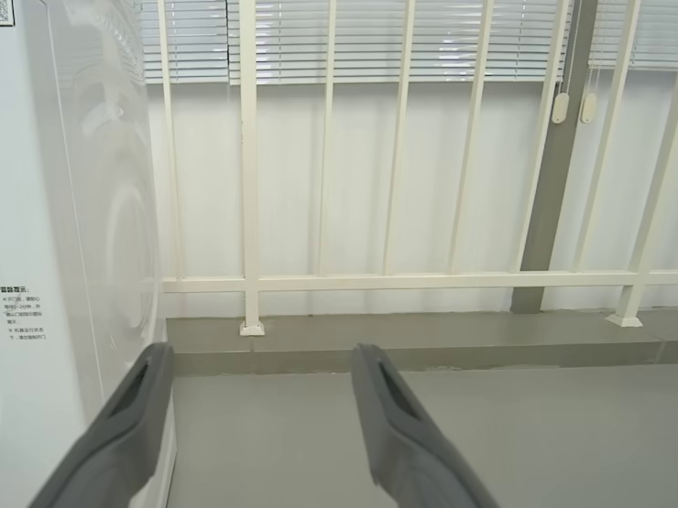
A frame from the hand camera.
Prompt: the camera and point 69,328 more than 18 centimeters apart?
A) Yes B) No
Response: A) Yes

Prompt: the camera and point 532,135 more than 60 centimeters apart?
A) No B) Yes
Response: B) Yes

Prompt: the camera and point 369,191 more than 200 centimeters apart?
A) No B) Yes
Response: A) No

